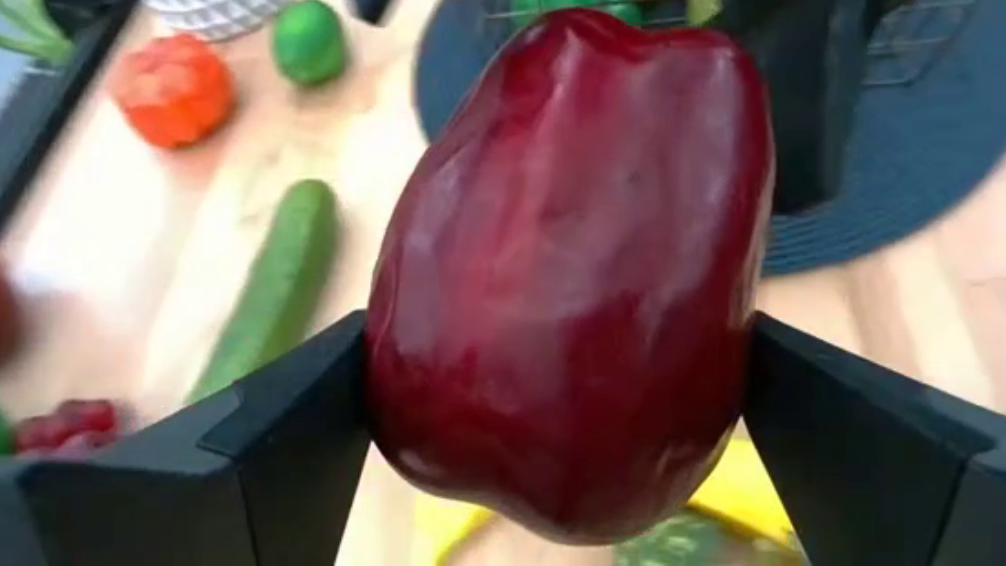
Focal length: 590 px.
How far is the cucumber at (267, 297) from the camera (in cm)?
29.9
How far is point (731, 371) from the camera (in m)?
0.083
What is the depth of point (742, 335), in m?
0.085
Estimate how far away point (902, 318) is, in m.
0.269
